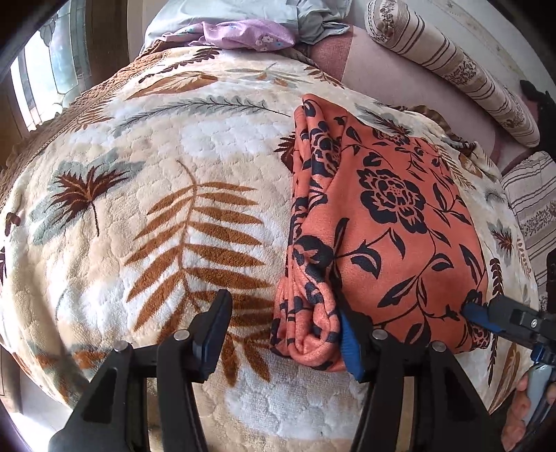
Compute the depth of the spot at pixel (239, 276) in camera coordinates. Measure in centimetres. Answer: ~14.2 cm.
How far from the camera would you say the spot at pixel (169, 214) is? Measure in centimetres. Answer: ~15.3 cm.
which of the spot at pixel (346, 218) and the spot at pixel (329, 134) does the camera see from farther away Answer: The spot at pixel (329, 134).
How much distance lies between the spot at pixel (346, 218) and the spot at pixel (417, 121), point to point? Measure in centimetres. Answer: ~53.5 cm.
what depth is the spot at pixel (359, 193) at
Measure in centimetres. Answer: ~14.8 cm.
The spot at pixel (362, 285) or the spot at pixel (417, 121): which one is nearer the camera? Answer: The spot at pixel (362, 285).
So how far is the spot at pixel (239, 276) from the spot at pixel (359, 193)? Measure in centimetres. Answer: ~10.5 cm.
